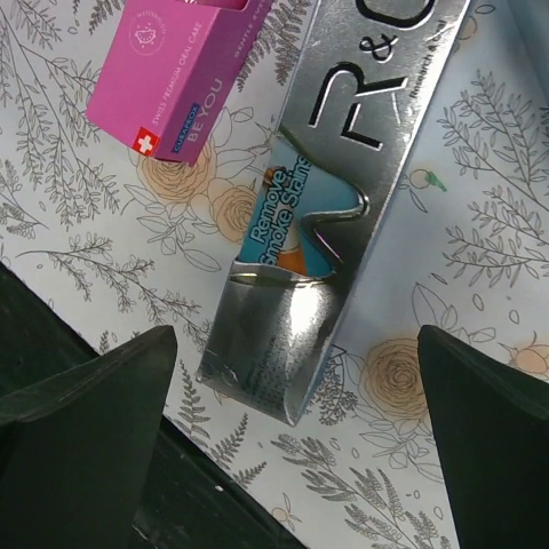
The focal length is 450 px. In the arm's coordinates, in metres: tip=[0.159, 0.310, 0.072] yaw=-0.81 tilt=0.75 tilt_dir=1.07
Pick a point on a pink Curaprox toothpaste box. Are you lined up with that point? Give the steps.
Pink Curaprox toothpaste box: pixel (177, 54)
Spot straight below the gripper: (308, 323)
Offset right in the picture ≈ -0.053 m
Offset up in the picture ≈ 0.100 m
Picture right, in the arm's axes = (cos(yaw), sin(yaw)) = (cos(-0.81), sin(-0.81)) = (0.689, -0.724)
Picture up, in the arm's axes = (-sin(yaw), cos(yaw)) = (0.724, 0.689)
Move = offset right × picture right + offset up × picture up = -0.053 × (0.689, -0.724) + 0.100 × (0.724, 0.689) = (0.036, 0.107) m
Goal = tip + move = (0.159, 0.310) + (0.036, 0.107) = (0.195, 0.417) m
Length of the move = √(0.036² + 0.107²) = 0.113 m
Lined up (within 0.02 m)? 0.113 ≥ 0.02, so no
